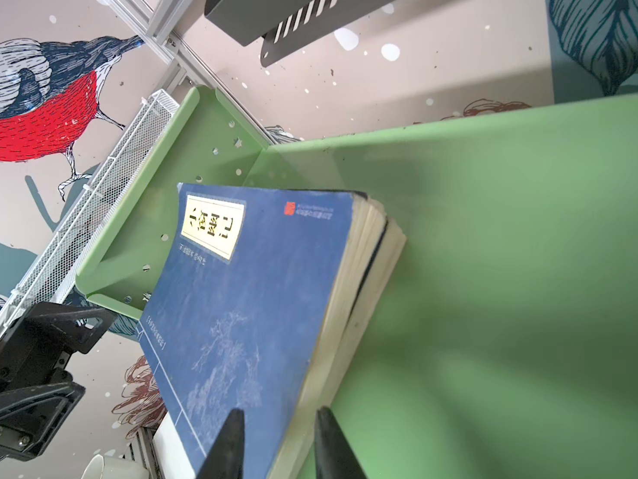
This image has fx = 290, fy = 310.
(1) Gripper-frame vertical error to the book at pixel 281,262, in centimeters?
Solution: Move the gripper 2.5 cm up.
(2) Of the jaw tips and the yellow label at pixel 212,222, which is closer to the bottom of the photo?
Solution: The jaw tips are closer to the bottom edge than the yellow label at pixel 212,222.
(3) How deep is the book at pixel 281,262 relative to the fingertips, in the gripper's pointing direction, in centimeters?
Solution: Still 5.5 cm.
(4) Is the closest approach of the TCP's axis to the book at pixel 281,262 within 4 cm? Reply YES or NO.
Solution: YES
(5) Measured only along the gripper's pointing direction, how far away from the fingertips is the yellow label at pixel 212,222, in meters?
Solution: Looks like 0.122 m.
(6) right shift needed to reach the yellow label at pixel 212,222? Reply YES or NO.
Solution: NO
